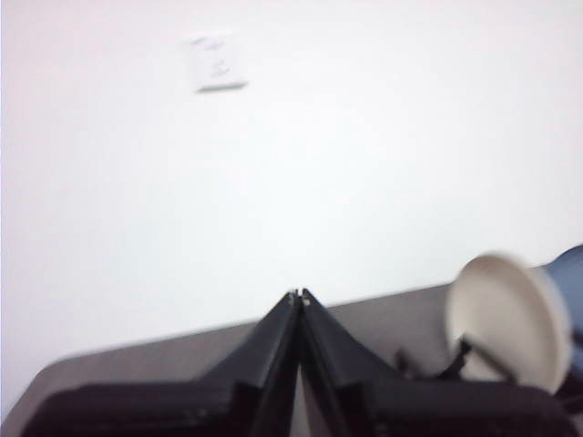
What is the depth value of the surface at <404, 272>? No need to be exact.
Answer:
90 centimetres.
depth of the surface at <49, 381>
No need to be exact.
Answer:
Close to 70 centimetres.
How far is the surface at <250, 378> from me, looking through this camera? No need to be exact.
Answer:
Depth: 8 centimetres.
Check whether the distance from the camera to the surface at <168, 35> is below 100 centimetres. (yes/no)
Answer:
Yes.
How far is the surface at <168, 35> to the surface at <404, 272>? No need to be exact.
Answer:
Around 65 centimetres, point to point.
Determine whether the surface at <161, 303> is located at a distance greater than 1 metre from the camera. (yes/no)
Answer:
No.
